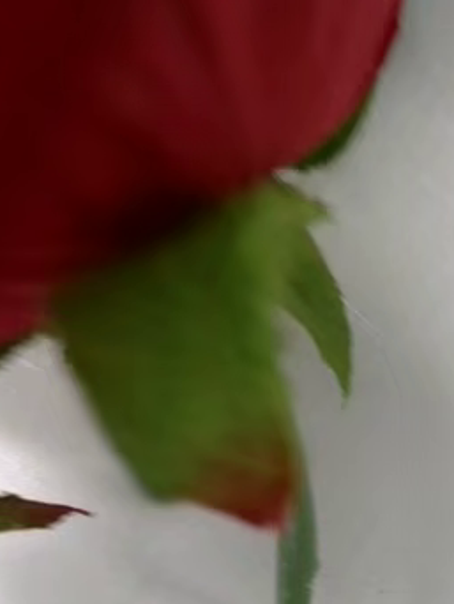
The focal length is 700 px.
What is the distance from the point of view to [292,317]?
0.097 meters

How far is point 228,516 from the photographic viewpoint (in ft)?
0.320

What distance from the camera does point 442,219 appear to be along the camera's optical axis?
92 mm

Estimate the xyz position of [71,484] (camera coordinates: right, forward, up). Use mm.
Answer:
(-25, 108, -29)

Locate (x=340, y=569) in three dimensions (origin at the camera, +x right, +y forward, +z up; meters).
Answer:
(0.018, 0.108, -0.043)

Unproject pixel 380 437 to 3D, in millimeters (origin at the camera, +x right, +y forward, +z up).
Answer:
(23, 101, -20)

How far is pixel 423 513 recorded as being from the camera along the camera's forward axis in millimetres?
104

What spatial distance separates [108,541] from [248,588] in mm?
24

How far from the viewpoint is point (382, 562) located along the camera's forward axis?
0.107 m

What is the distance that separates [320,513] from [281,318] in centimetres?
3.3

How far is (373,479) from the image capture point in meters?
0.103

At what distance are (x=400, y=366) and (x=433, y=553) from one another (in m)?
0.033

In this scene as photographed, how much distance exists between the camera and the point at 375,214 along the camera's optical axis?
93 millimetres

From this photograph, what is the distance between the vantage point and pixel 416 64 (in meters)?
0.088

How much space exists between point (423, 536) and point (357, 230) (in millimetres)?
49

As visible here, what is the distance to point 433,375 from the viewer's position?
0.098 metres

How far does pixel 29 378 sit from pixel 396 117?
6.3cm
